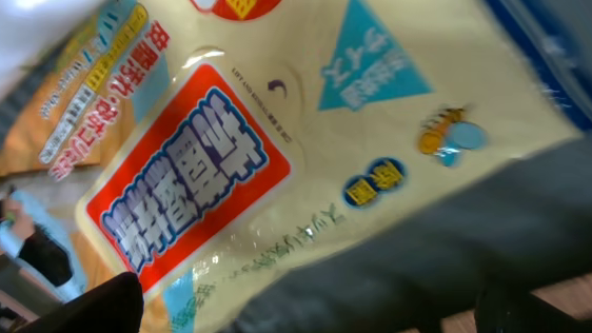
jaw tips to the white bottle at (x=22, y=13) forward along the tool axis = 3.2 cm
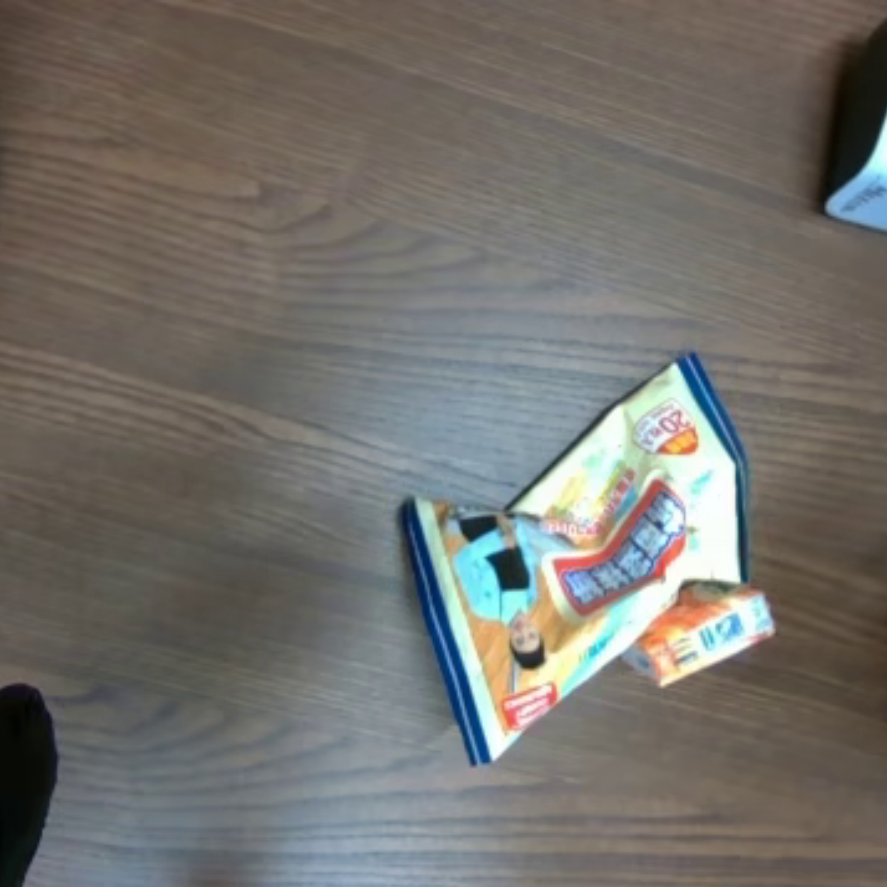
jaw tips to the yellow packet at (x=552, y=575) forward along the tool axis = 27.8 cm
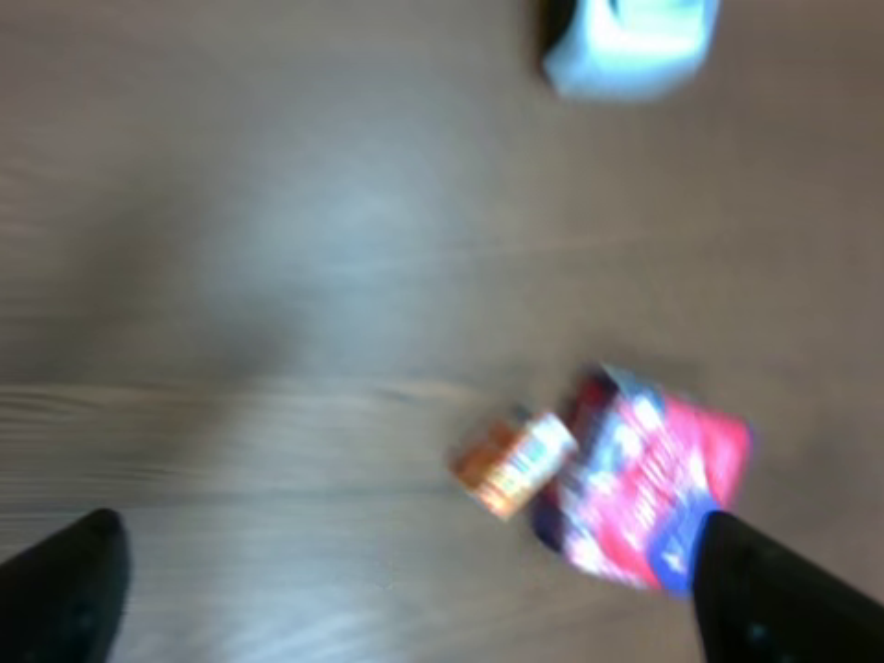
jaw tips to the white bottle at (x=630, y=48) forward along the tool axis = 33.6 cm
